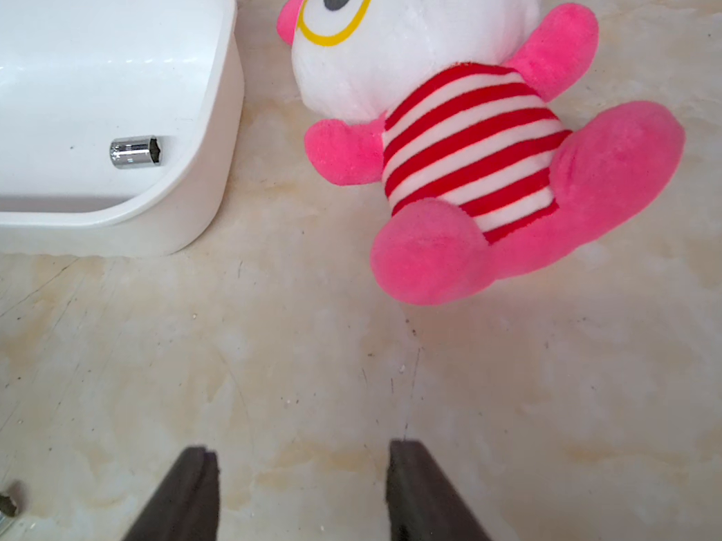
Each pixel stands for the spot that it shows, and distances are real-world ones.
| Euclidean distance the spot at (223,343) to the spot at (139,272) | 64 millimeters |
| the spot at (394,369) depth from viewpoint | 226 millimeters |
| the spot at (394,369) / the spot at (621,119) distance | 130 millimeters |
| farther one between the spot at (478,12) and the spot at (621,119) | the spot at (478,12) |
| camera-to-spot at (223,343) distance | 231 millimeters |
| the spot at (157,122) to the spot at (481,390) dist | 235 millimeters |
